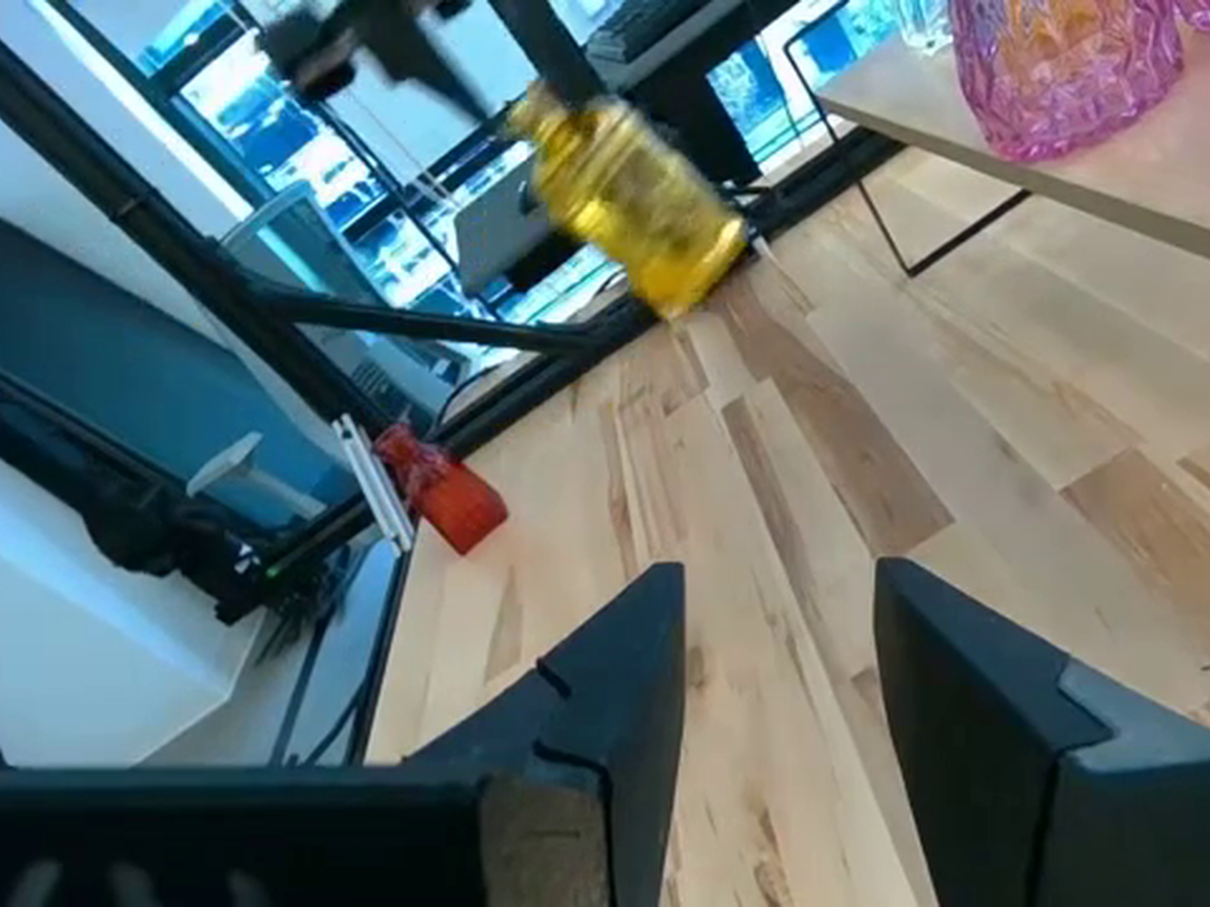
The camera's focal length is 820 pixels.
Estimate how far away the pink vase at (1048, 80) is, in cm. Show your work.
Real span ~ 6.8 cm
Edges: (961, 80), (1173, 80)
Span in pixels = 1173 - 961 = 212 px
Distance = focal length * real span / span in pixels = 820 * 6.8 / 212 = 26.3 cm
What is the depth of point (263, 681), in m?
2.986
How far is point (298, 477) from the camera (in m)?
2.143
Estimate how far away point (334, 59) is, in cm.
38.1
